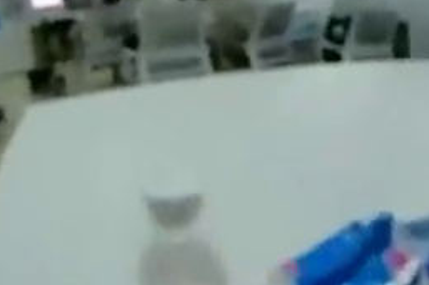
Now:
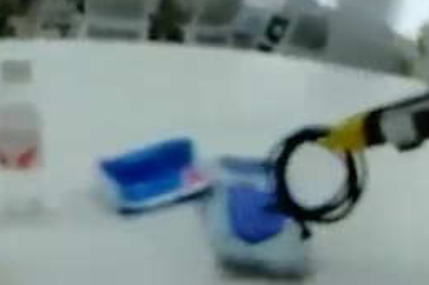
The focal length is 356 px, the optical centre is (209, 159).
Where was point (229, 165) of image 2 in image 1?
[414, 231]
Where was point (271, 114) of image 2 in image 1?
[410, 140]
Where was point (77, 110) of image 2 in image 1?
[202, 185]
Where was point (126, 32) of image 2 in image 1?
[185, 61]
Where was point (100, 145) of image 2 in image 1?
[259, 235]
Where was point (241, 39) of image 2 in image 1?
[302, 47]
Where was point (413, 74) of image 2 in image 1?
out of view
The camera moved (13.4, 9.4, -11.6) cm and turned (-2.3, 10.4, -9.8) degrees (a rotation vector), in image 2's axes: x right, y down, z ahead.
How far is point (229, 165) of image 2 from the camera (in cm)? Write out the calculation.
Match in image 1: (414, 231)
Lens distortion: too large to triangulate
Depth by eye ≈ 51.0 cm
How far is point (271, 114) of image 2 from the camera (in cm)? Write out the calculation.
Match in image 1: (410, 140)
Lens distortion: too large to triangulate
Depth by eye ≈ 77.0 cm
